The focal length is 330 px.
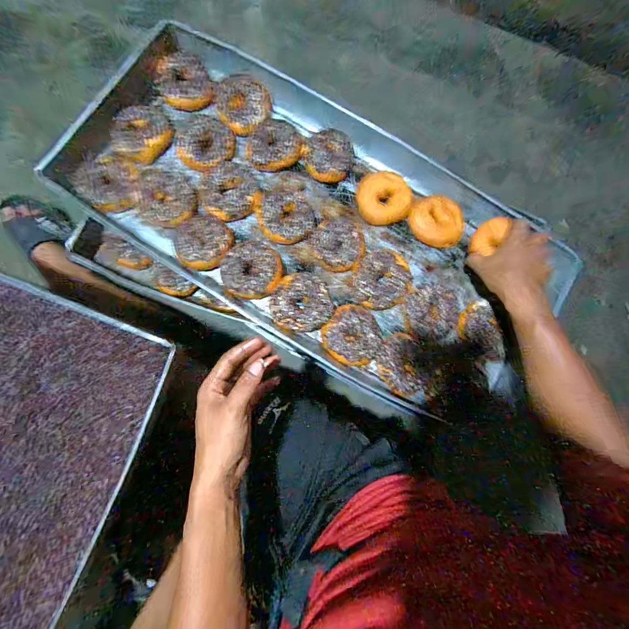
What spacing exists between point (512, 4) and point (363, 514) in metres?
1.154

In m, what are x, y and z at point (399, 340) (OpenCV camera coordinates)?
(0.141, 0.043, 0.553)

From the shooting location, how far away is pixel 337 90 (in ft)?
3.794

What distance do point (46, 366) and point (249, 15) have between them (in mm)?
1184

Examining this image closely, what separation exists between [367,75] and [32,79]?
3.221ft

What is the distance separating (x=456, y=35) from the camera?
922 mm

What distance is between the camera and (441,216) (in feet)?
1.967

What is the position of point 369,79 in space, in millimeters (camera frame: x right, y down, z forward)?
(181, -771, 1099)

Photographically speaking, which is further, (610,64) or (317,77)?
(317,77)

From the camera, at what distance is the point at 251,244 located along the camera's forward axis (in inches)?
22.06

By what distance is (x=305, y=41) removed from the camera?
1.081 meters

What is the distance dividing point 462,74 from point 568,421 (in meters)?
1.004

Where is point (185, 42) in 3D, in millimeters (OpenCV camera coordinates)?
(-235, -498, 612)

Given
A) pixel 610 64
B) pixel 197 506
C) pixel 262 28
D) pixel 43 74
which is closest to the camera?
pixel 197 506

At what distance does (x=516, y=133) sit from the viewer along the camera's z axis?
929mm

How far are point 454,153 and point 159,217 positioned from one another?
0.957 m

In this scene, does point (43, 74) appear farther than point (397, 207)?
Yes

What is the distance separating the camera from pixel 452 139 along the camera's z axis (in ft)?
3.483

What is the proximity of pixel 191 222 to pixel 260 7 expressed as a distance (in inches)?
36.47

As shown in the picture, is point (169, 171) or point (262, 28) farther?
point (262, 28)

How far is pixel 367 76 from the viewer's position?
1.095 m

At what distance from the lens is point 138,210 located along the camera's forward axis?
0.545 m

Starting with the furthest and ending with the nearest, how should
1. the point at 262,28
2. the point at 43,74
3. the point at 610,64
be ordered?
the point at 262,28 > the point at 43,74 > the point at 610,64
